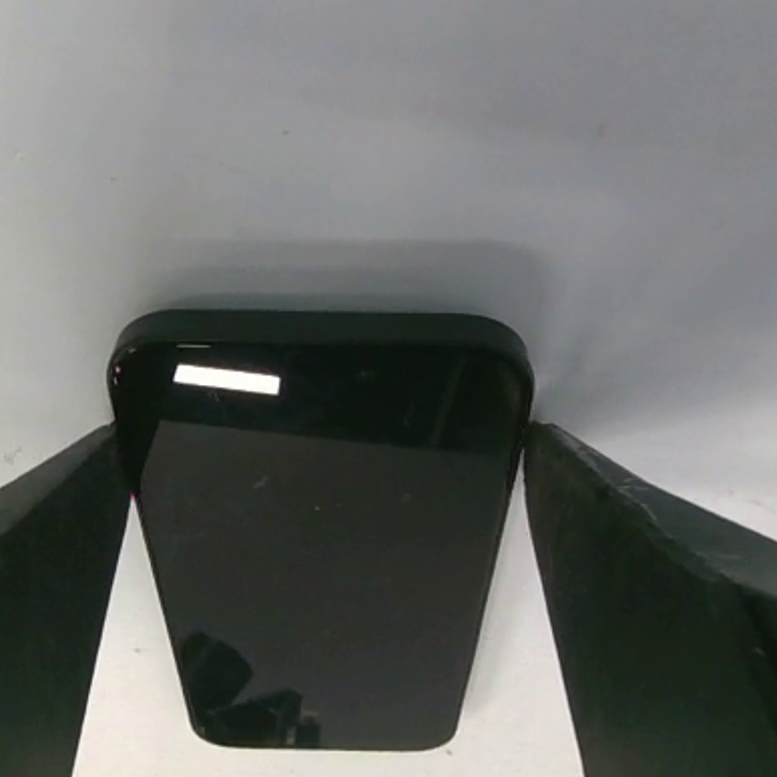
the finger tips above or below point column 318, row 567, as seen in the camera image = above
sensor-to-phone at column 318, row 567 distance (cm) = 16
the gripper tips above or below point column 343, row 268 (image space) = below
